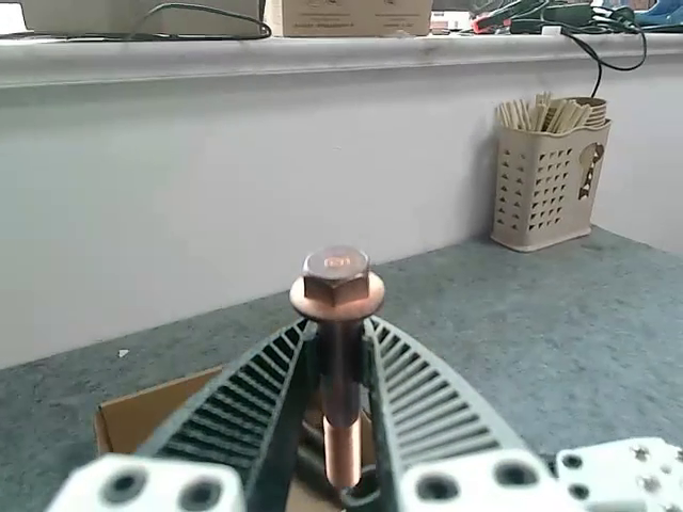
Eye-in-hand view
Please compute the straight-line distance between the spot at <107, 443> and the spot at <394, 21>. Give it in cm. Just the number. 50.2
What's the 3D distance the spot at <655, 397> to the spot at <391, 156>? Give it in cm. Just the number. 36.0
distance the spot at <248, 286> and the spot at <672, 208>
Give it in cm. Just the number. 85.4
Is it more than 89 cm from the camera to the spot at <3, 230>? True or false? false
Out of the spot at <391, 156> and the spot at <107, 443>, which is closer in? spot at <107, 443>
Farther one, the spot at <394, 21> or the spot at <672, 208>? spot at <672, 208>
Work out how far the spot at <655, 397> is from the camera's viewpoint. Give it in cm. Just the number. 39.6
